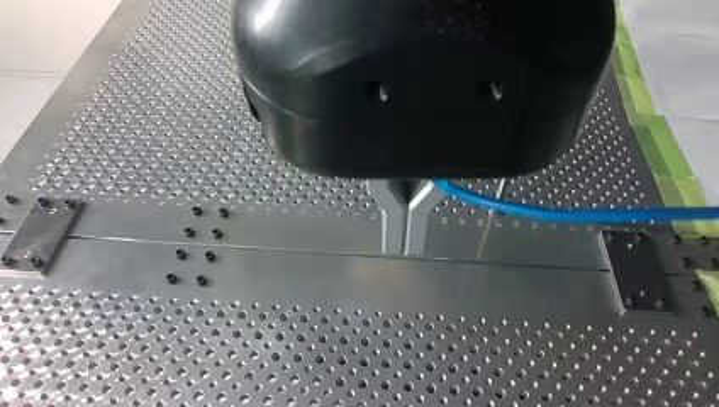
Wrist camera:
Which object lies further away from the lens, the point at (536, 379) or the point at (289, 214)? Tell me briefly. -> Probably the point at (289, 214).
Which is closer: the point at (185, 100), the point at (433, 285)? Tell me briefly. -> Looks like the point at (433, 285).
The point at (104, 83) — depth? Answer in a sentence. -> I'd estimate 726 millimeters.
